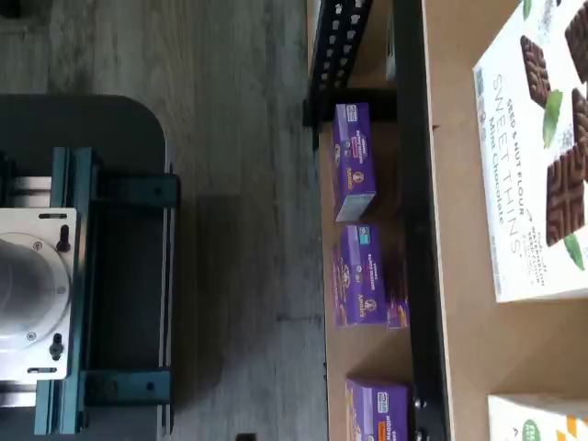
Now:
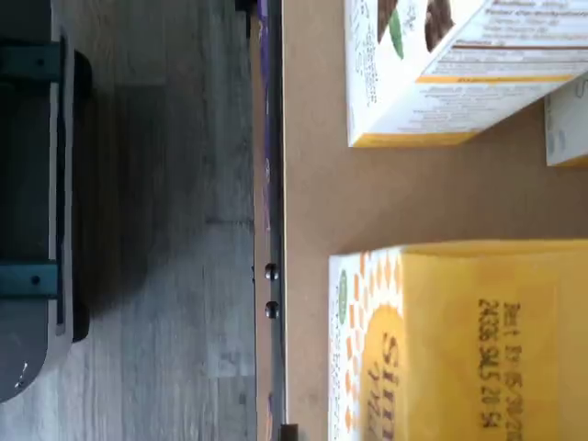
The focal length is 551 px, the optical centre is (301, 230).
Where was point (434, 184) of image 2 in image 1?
[569, 332]
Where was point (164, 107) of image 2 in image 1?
[239, 213]
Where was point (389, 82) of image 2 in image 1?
[563, 278]
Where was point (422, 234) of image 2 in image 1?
[562, 375]
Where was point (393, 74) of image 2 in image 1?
[570, 276]
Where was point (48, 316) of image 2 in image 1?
[156, 421]
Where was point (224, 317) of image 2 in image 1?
[295, 413]
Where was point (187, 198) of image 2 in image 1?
[260, 297]
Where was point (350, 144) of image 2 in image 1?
[499, 300]
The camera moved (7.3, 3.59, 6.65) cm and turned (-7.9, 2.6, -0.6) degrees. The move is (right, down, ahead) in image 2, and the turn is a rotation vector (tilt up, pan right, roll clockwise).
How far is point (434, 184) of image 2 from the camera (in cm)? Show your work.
Same point in image 1: (569, 332)
Lens distortion: small
With the camera's turn undone = (569, 332) rotated by (7.9, -2.6, 0.6) degrees = (534, 256)
Parallax in x = 534 - 434 = 100 px
Pixels from centre = 534 - 301 = 233 px
Depth = (focal length * move right - pixels from centre * move ahead) / parallax = (551 * 7.3 - 233 * 6.65) / 100 = (4022.3 - 1549.45) / 100 = 2472.85 / 100 = 24.7 cm
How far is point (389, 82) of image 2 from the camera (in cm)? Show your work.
Same point in image 1: (563, 278)
Lens distortion: small
With the camera's turn undone = (563, 278) rotated by (7.9, -2.6, 0.6) degrees = (532, 204)
Parallax in x = 532 - 389 = 143 px
Pixels from centre = 532 - 301 = 231 px
Depth = (focal length * move right - pixels from centre * move ahead) / parallax = (551 * 7.3 - 231 * 6.65) / 143 = (4022.3 - 1536.15) / 143 = 2486.15 / 143 = 17.4 cm
